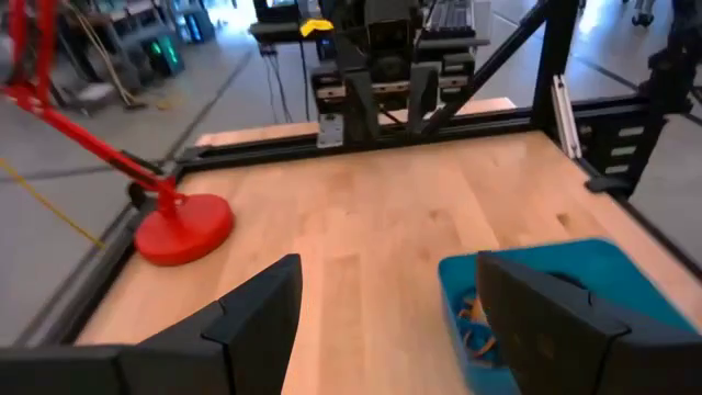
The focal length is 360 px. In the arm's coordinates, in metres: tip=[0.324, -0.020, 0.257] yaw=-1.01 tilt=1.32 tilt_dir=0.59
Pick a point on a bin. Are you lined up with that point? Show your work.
Bin: pixel (625, 277)
Where the gripper would land if it went straight down: below the picture
Offset right in the picture ≈ 0.229 m
Offset up in the picture ≈ 0.158 m
Picture right, in the arm's axes = (cos(yaw), sin(yaw)) = (cos(-1.01), sin(-1.01)) = (0.532, -0.847)
Picture up, in the arm's axes = (-sin(yaw), cos(yaw)) = (0.847, 0.532)
Move = offset right · picture right + offset up · picture up = 0.229 · (0.532, -0.847) + 0.158 · (0.847, 0.532) = (0.256, -0.110) m
Goal = tip + move = (0.324, -0.020) + (0.256, -0.110) = (0.580, -0.130) m
Distance to move = √(0.256² + (-0.110)²) = 0.279 m
Lined up (within 0.02 m)? 0.279 ≥ 0.02, so no
